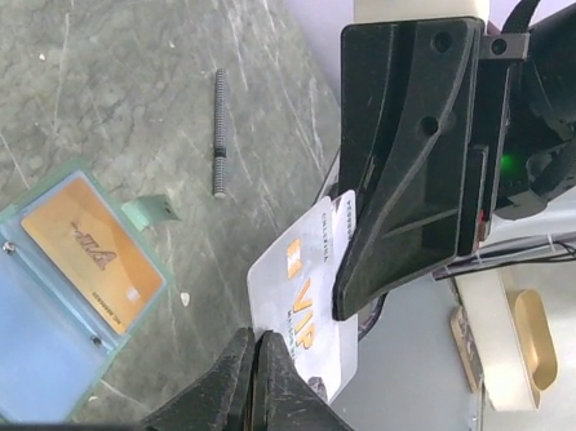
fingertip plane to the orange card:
13 cm
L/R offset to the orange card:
left by 12 cm
